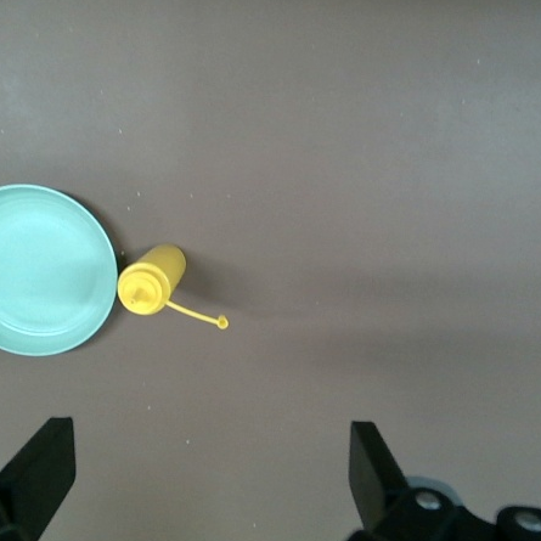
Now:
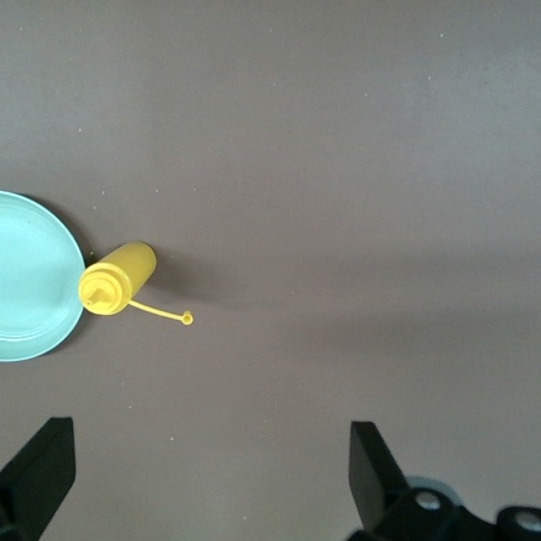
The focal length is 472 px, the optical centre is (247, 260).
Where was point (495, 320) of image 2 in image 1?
[513, 341]
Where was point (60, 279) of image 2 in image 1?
[89, 276]
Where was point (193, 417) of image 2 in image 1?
[211, 421]
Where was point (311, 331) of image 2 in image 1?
[333, 342]
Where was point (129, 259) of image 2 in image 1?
[164, 261]
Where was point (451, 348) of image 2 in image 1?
[469, 366]
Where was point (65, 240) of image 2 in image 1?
[98, 238]
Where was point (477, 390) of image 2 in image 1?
[491, 409]
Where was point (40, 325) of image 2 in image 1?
[67, 321]
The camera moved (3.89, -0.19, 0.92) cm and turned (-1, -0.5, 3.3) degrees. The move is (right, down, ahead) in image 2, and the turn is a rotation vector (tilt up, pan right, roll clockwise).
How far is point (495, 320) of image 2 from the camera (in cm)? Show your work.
Match in image 1: (513, 341)
Lens distortion: small
With the camera's turn undone = (513, 341) rotated by (1, 0.5, -3.3) degrees = (522, 317)
Shift in x = 522 - 495 = 27 px
Pixels from centre = 522 - 247 = 275 px
Depth = (focal length · move right - pixels from centre · move ahead) / shift = (472 · 3.89 - 275 · 0.92) / 27 = (1836.08 - 253) / 27 = 1583.08 / 27 = 58.6 cm
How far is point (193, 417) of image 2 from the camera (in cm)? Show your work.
Match in image 1: (211, 421)
Lens distortion: small
With the camera's turn undone = (211, 421) rotated by (1, 0.5, -3.3) degrees = (224, 413)
Shift in x = 224 - 193 = 31 px
Pixels from centre = 224 - 247 = -23 px
Depth = (focal length · move right - pixels from centre · move ahead) / shift = (472 · 3.89 - (-23) · 0.92) / 31 = (1836.08 - (-21.16)) / 31 = 1857.24 / 31 = 59.9 cm
